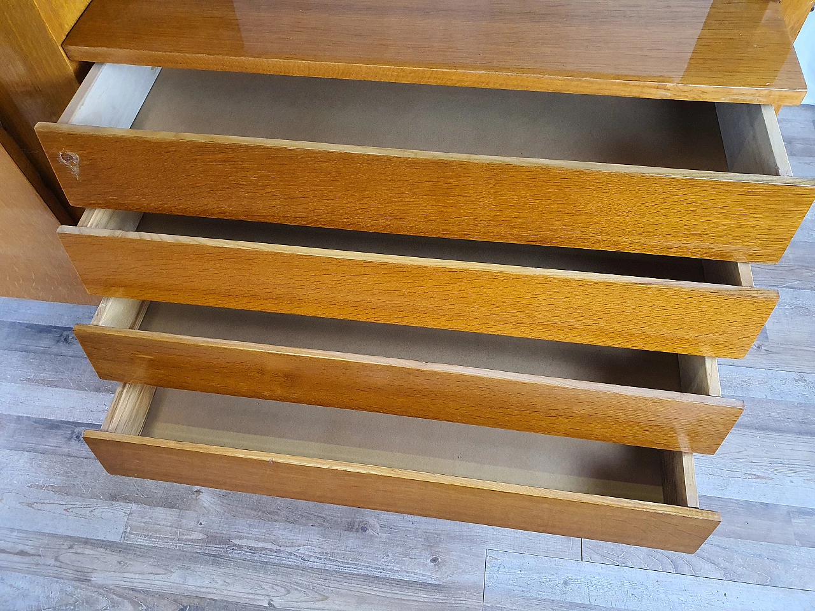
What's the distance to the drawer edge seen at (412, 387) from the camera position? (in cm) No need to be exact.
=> 137 centimeters
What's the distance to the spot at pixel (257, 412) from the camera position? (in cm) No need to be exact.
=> 151 centimeters
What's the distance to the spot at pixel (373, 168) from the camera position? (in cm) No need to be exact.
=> 122 centimeters
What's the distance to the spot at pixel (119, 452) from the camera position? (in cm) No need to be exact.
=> 143 centimeters
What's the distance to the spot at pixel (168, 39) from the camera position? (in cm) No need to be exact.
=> 128 centimeters
